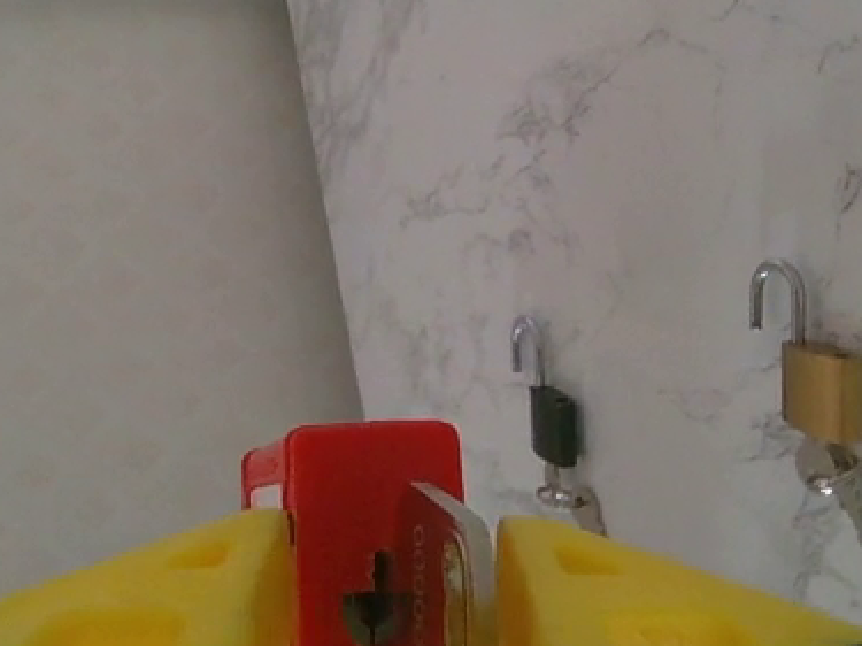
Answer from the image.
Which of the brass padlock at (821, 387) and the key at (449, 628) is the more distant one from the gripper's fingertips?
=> the brass padlock
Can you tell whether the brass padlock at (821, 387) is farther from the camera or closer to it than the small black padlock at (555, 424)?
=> closer
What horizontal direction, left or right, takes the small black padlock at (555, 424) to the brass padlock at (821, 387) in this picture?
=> right
